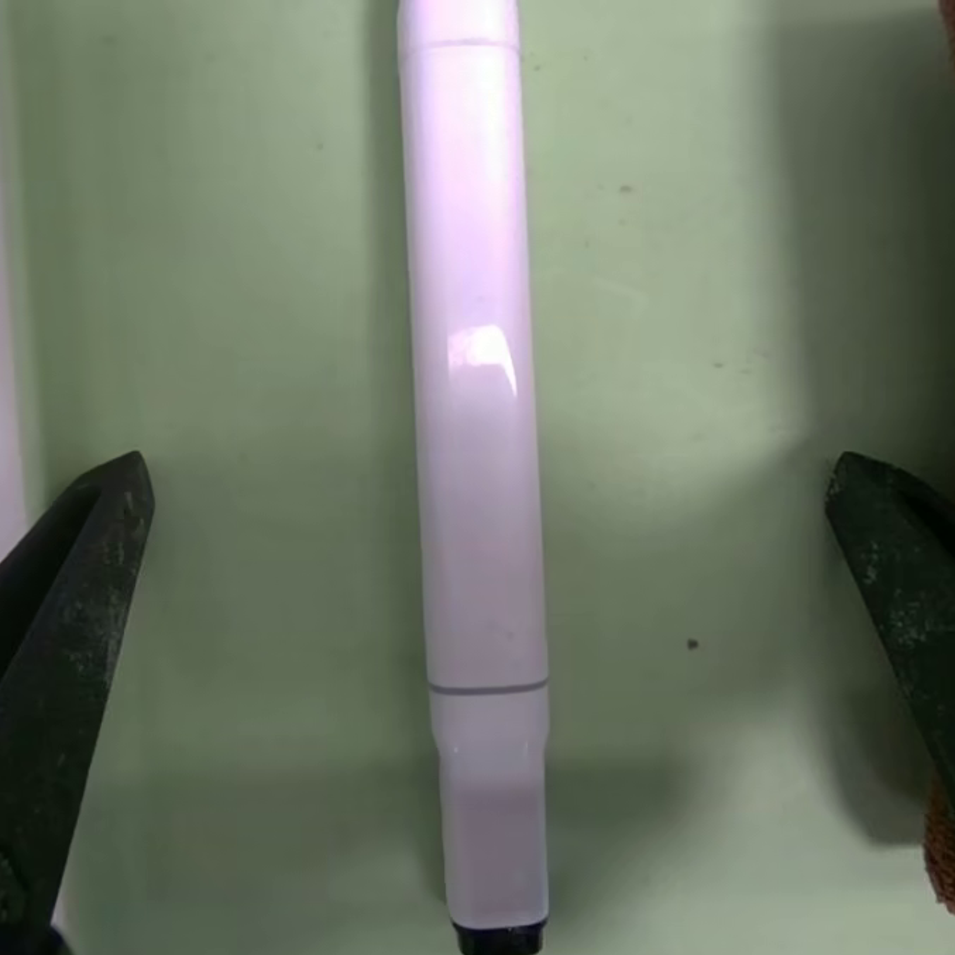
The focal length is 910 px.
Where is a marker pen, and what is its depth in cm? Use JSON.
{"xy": [477, 422], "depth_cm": 11.2}
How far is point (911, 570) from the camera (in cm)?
10.0
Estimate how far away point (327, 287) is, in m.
0.126
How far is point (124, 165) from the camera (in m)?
0.125
